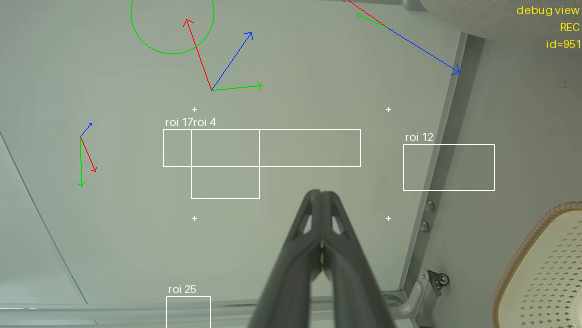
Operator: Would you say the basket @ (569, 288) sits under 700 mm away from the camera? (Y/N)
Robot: Y
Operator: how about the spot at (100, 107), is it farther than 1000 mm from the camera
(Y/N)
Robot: N
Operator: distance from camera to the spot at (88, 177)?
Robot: 773 mm
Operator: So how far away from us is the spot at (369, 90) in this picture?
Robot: 670 mm
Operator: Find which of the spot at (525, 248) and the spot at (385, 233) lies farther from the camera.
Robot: The spot at (385, 233)
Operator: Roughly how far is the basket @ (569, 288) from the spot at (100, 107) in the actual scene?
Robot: 991 mm
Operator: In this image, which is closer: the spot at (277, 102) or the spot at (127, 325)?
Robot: The spot at (277, 102)
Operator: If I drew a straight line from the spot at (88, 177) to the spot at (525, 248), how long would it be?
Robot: 977 mm
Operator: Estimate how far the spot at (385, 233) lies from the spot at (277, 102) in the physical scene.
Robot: 549 mm
